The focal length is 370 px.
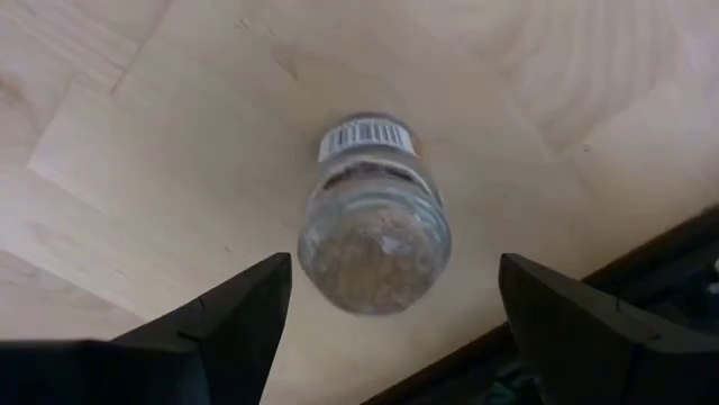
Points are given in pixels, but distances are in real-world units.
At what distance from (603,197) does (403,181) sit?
98 millimetres

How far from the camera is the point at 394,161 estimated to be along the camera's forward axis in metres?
0.10

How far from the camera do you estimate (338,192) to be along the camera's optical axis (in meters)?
0.09

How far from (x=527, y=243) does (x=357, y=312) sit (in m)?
0.10

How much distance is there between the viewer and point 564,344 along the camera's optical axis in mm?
77

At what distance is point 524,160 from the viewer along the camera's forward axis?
13.2 cm

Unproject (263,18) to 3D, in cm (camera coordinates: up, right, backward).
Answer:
(5.4, -2.9, -10.6)

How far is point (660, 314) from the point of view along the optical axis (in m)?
0.14

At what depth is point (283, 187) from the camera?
136 mm

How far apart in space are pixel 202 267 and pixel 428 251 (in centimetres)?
11.3

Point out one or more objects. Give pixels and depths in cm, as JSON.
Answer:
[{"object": "small round jar", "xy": [374, 230], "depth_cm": 8.0}]

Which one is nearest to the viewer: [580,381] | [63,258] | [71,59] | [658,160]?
[580,381]

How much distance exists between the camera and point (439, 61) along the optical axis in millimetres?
113

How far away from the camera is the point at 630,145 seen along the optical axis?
0.424 feet

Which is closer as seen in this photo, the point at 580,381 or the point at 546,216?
the point at 580,381

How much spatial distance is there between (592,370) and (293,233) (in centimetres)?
10.8

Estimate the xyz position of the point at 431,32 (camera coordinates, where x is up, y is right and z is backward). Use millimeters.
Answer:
(51, 21, -109)

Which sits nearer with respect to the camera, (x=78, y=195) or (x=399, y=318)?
(x=78, y=195)
